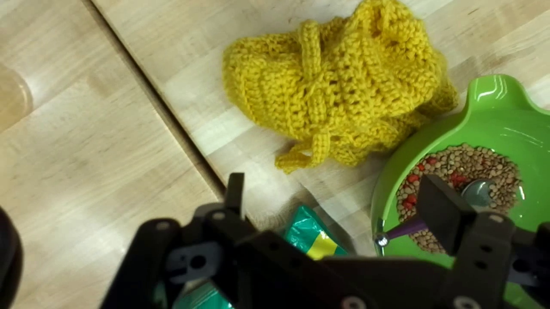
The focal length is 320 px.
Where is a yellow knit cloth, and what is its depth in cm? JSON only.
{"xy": [340, 83], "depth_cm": 21.9}
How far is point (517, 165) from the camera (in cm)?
29.0
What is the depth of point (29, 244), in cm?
33.4
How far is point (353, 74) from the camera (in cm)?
21.3
